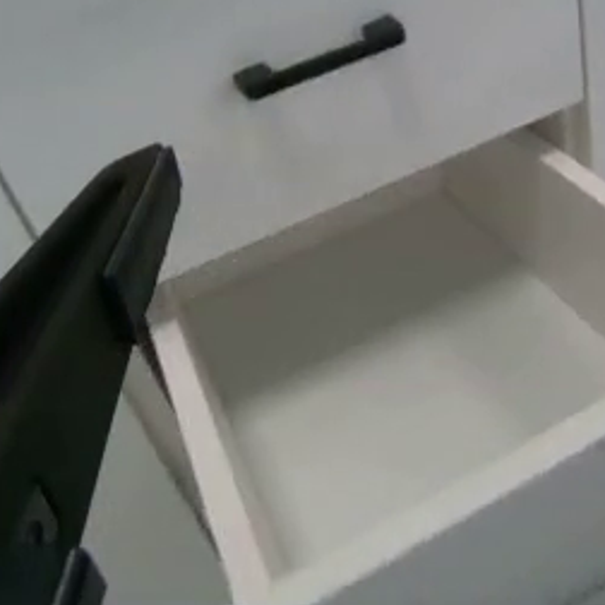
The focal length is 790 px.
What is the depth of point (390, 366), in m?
0.65
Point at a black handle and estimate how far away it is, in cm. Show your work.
Position in the image: (322, 61)
Edge pixels: (235, 89), (402, 27)
Size in pixels = √((402 − 235)² + (89 − 27)²) = 178 px
True size ≈ 10.5 cm
Distance = focal length × true size ÷ size in pixels = 790 × 10.5 ÷ 178 = 46.6 cm
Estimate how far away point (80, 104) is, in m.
0.43
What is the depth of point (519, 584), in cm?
40.1
